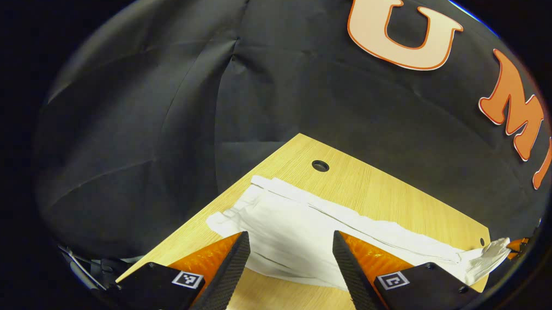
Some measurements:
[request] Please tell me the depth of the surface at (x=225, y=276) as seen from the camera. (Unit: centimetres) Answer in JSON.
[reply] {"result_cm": 8.2}
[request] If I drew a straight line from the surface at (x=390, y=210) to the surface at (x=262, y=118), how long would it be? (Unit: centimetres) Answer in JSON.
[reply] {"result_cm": 54.4}
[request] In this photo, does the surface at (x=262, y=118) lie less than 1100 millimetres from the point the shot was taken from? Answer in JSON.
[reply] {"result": true}
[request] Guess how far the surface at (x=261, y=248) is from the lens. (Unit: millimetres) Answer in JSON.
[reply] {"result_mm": 266}
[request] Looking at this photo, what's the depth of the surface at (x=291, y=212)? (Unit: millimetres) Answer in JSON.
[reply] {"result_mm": 346}
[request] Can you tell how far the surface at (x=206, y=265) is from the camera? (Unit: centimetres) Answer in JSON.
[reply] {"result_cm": 8.7}
